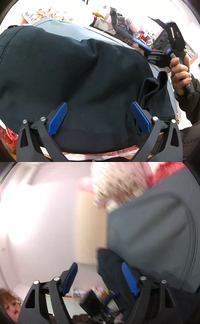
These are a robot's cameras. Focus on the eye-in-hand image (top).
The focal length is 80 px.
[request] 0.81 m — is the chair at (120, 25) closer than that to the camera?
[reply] No.
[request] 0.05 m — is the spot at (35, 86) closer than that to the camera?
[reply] No.
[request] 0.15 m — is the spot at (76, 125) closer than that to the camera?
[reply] Yes.
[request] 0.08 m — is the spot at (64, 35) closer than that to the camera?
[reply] No.
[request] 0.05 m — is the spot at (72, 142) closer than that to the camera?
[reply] No.
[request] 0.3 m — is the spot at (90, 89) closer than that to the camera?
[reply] Yes.
